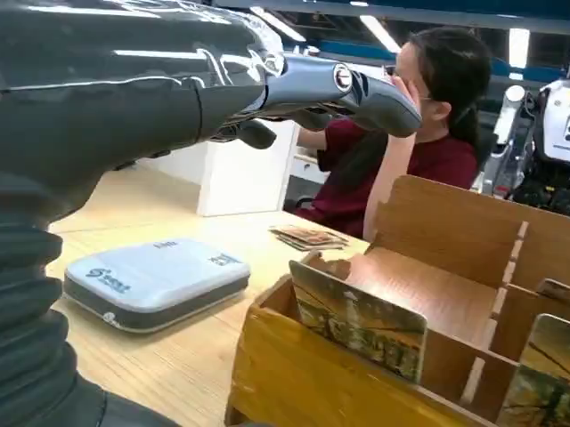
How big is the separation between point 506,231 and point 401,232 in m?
0.069

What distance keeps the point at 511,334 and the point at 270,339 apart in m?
0.121

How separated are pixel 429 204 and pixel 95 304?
0.230 metres

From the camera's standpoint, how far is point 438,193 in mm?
259

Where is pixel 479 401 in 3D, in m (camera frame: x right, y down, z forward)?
(0.077, 0.075, 0.146)

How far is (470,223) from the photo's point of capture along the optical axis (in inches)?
9.84

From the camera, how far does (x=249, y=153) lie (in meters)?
0.600

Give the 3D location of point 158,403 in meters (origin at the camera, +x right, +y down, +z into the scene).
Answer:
(-0.064, 0.097, 0.201)

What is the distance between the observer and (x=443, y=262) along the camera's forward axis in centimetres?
26.2

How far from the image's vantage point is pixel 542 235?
228 millimetres

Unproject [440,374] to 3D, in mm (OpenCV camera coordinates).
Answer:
(65, 68, 157)

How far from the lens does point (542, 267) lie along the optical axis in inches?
8.98

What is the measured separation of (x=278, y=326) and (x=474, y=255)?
156mm

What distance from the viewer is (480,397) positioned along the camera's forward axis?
0.146m

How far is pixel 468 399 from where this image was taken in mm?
138

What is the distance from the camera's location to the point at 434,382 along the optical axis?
158mm
